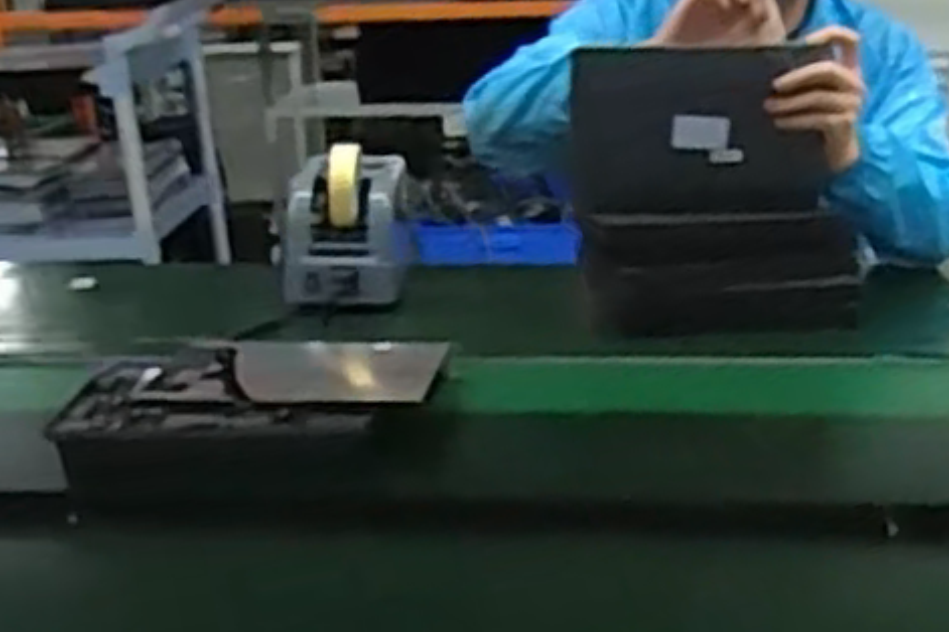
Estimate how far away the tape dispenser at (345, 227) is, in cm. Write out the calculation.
Opposite edges: (345, 143), (345, 311)
True span ≈ 18.1 cm
Span in pixels = 311 - 143 = 168 px
Focal length ≈ 1300 px
Distance = focal length × true span / span in pixels = 1300 × 18.1 / 168 = 140.1 cm
